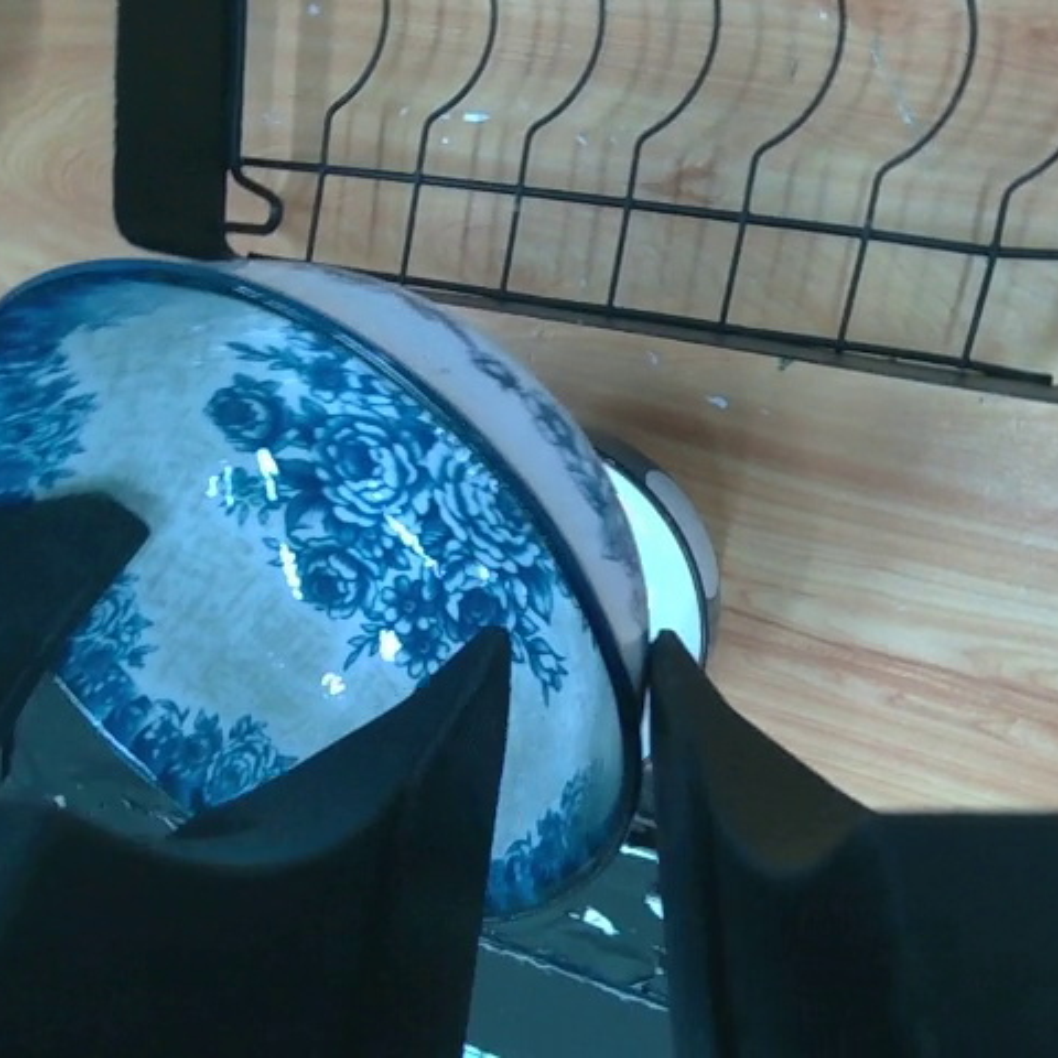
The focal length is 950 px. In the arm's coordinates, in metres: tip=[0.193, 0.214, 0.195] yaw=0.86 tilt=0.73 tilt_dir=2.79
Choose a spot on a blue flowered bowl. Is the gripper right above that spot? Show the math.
Blue flowered bowl: at (347, 461)
Going straight down, the gripper lands at: (758, 484)
Error right in the picture ≈ -0.048 m
Error up in the picture ≈ 0.026 m
Picture right, in the arm's axes = (cos(yaw), sin(yaw)) = (cos(0.86), sin(0.86)) = (0.652, 0.758)
Picture up, in the arm's axes = (-sin(yaw), cos(yaw)) = (-0.758, 0.652)
Move = error right · picture right + error up · picture up = -0.048 · (0.652, 0.758) + 0.026 · (-0.758, 0.652) = (-0.051, -0.019) m
Goal = tip + move = (0.193, 0.214) + (-0.051, -0.019) = (0.142, 0.195) m
Length of the move = √((-0.051)² + (-0.019)²) = 0.054 m
Lined up (within 0.02 m)? 0.054 ≥ 0.02, so no
